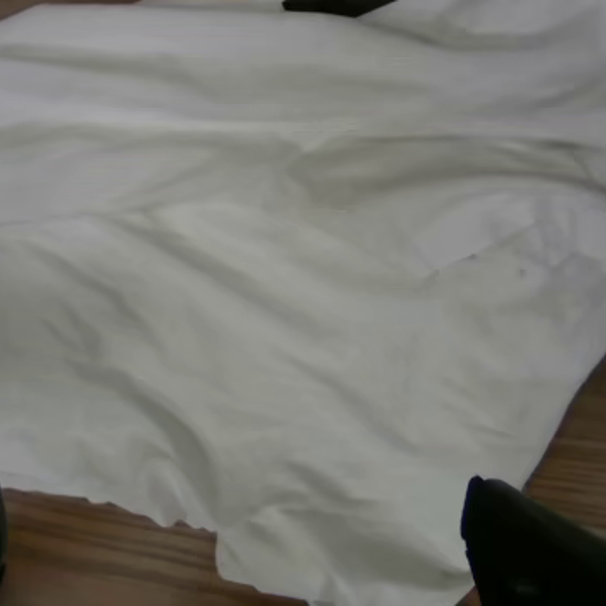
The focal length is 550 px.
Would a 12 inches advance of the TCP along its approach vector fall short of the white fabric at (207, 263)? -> no
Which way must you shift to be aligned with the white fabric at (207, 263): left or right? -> left
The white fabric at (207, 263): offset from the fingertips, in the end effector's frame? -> left 1.0 inches, then down 1.7 inches, then forward 9.2 inches
